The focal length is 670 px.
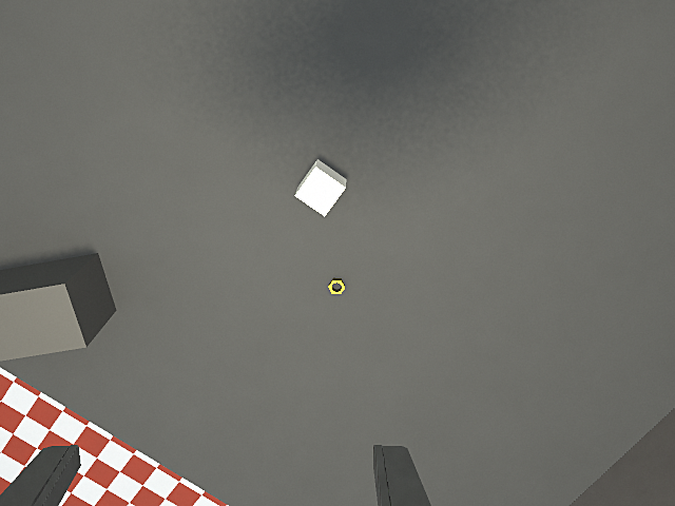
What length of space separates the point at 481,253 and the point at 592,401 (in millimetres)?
140

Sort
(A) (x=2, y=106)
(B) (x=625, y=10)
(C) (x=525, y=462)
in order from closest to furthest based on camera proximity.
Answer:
(B) (x=625, y=10) < (A) (x=2, y=106) < (C) (x=525, y=462)

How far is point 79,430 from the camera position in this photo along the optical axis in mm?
1260

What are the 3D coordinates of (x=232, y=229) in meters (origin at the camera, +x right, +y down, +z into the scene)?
(-0.070, -0.016, 0.445)

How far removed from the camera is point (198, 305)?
0.464 m

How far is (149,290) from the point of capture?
46.1 cm

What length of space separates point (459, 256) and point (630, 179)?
0.382 feet

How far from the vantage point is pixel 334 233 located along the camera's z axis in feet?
1.456

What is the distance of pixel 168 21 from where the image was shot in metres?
0.402

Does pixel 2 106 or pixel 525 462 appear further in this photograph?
pixel 525 462

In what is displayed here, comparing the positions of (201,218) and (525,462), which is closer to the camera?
(201,218)

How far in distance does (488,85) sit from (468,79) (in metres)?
0.013

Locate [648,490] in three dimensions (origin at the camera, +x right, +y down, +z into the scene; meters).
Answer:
(0.340, 0.261, 0.742)

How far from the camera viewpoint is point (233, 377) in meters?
0.482

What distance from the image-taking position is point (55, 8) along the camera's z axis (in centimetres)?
40.1

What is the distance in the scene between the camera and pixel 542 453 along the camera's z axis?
496 millimetres

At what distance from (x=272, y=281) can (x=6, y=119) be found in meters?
0.198
